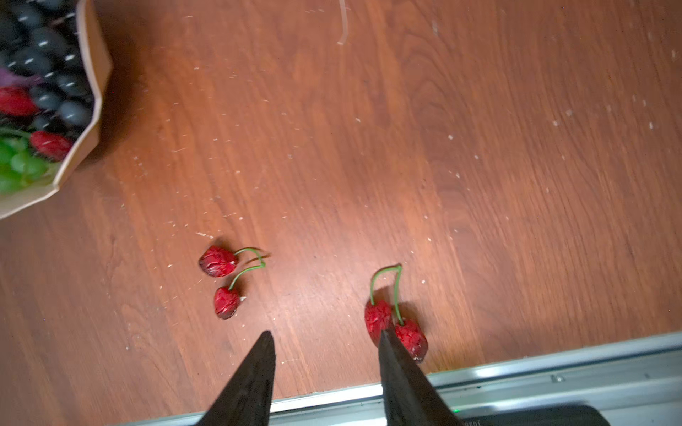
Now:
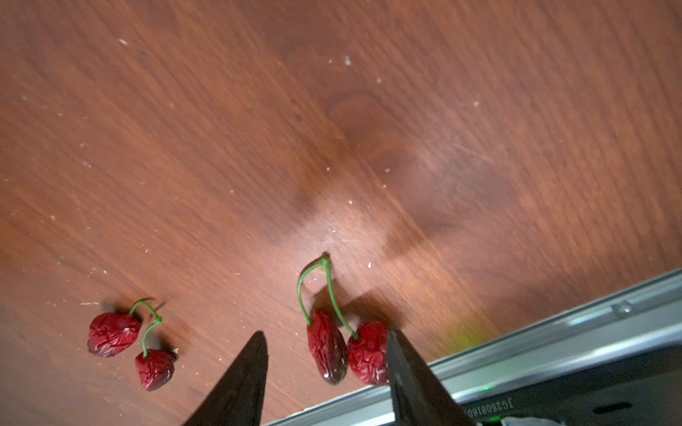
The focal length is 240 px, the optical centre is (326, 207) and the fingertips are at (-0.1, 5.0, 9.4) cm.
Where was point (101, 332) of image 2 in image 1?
[217, 255]
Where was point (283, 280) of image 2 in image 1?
[363, 271]
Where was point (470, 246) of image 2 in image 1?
[484, 291]
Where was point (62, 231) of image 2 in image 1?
[235, 182]
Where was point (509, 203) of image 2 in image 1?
[510, 273]
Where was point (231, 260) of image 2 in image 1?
[337, 245]
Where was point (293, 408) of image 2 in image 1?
[304, 388]
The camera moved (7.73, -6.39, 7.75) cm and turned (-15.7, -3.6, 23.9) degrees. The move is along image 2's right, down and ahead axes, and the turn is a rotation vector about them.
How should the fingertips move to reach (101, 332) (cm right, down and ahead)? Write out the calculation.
Match in image 1: (217, 255)
Lens distortion: small
Without the rotation = (217, 255) rotated by (15.7, 3.6, -23.9) degrees = (252, 225)
Shift in x = 252 − 101 = 151 px
Pixels from centre = 252 − 326 = -74 px
Depth = (focal length × move right − pixels from centre × move ahead) ÷ shift = (240 × 7.73 − (-74) × 7.75) ÷ 151 = (1855.2 − (-573.5)) ÷ 151 = 2428.7 ÷ 151 = 16.1 cm
Right of the camera ≈ -15.2 cm
Down from the camera ≈ 7.9 cm
From the fingertips = (right, down, depth) − fingertips = (-15.2, 7.9, 16.1) − (-0.1, 5.0, 9.4) = (-15.1, 2.9, 6.7) cm
Between the fingers? no
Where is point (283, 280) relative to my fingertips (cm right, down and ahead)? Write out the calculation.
Match in image 1: (363, 271)
Lens distortion: small
Without the rotation = (363, 271) rotated by (15.7, 3.6, -23.9) degrees = (386, 183)
Shift in x = 386 − 283 = 103 px
Pixels from centre = 386 − 326 = 60 px
Depth = (focal length × move right − pixels from centre × move ahead) ÷ shift = (240 × 7.73 − 60 × 7.75) ÷ 103 = (1855.2 − 465) ÷ 103 = 1390.2 ÷ 103 = 13.5 cm
Right of the camera ≈ -2.5 cm
Down from the camera ≈ 3.9 cm
From the fingertips = (right, down, depth) − fingertips = (-2.5, 3.9, 13.5) − (-0.1, 5.0, 9.4) = (-2.4, -1.1, 4.1) cm
Between the fingers? no
